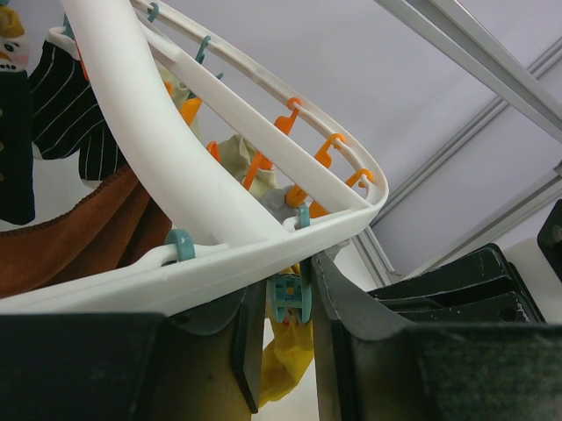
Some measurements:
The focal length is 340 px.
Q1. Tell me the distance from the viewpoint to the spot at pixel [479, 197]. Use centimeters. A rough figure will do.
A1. About 87 centimeters.

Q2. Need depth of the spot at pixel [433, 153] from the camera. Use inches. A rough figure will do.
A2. About 39 inches.

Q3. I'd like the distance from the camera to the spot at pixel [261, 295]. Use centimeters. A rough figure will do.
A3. About 12 centimeters.

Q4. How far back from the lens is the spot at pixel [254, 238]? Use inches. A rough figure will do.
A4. About 4 inches.

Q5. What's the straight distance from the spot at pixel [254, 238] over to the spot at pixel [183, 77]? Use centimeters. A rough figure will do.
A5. About 15 centimeters.

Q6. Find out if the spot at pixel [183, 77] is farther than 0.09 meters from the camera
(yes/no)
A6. Yes.

